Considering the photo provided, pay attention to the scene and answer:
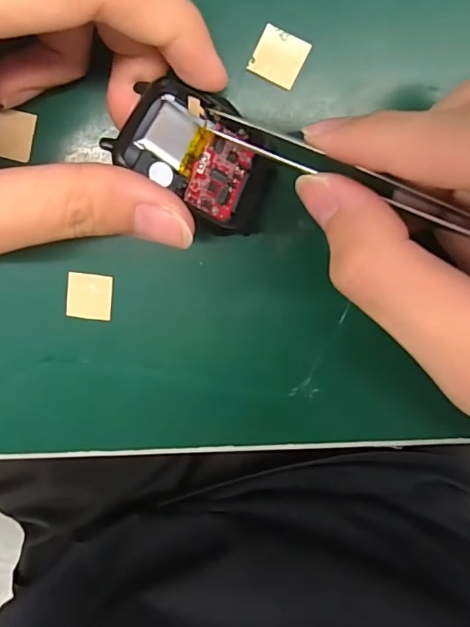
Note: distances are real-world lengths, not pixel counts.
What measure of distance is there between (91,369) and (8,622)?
310 millimetres

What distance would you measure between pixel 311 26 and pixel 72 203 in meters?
0.09

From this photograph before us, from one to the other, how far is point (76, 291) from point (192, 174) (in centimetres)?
6.0

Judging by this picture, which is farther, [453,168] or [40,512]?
[40,512]

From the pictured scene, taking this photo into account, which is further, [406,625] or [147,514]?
[147,514]

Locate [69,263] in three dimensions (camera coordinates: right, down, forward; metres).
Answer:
(-0.056, -0.017, 0.162)

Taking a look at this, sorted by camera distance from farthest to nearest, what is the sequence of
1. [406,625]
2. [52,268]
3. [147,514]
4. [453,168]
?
[147,514], [406,625], [52,268], [453,168]

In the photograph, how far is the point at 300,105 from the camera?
5.84 inches

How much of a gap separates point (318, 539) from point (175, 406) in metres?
0.22

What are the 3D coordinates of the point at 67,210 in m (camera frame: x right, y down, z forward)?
(-0.042, -0.026, 0.118)

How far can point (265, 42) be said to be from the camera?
144 mm

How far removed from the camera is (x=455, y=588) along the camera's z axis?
352 millimetres

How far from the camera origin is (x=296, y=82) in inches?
5.79

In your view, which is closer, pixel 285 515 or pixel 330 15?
pixel 330 15

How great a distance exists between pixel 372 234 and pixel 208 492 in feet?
0.96

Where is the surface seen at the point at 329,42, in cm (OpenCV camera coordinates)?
(2.9, -8.3, 14.4)

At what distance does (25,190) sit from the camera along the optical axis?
0.372ft

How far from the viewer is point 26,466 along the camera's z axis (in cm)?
36.4

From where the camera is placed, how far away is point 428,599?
333 millimetres

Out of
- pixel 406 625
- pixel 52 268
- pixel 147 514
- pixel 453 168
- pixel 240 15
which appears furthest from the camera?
pixel 147 514

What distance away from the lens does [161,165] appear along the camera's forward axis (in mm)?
130

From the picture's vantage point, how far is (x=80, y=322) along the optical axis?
0.552 feet

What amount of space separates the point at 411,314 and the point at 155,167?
7.4cm
